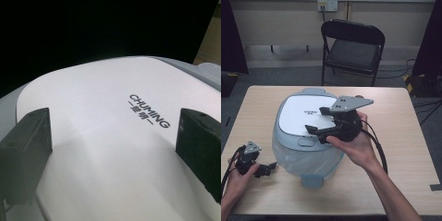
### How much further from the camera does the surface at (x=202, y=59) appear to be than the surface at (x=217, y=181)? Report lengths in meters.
Just about 1.70 meters.

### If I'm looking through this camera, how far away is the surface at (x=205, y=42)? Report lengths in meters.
Somewhere near 1.70 meters.

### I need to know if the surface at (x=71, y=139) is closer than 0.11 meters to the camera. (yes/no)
No

